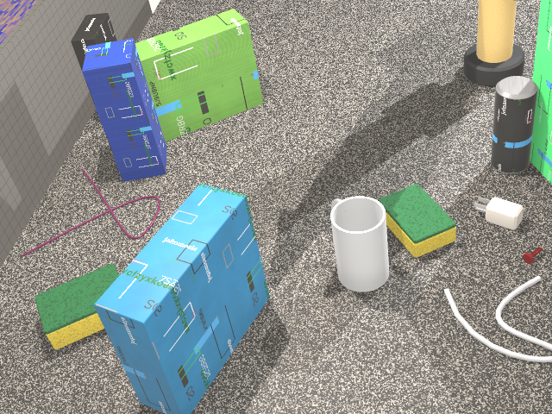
I'd like to know the distance between the surface at (68, 346) and the box at pixel (201, 72). Measure in centimeters. Round it. Leave out the unit. Answer: 49
I'd like to know the distance between the surface at (16, 222) and the surface at (163, 342). Measure in centimeters. Round it. Leave out the unit. Answer: 68
I'd like to know the distance between the surface at (173, 197) and the plug at pixel (501, 212). Measure in centimeters. Round it. Leave out the unit. Answer: 48
I'd like to know the distance between the surface at (46, 65) and the surface at (152, 304). Measure in centimeters. Round it. Leave out the unit. Answer: 85
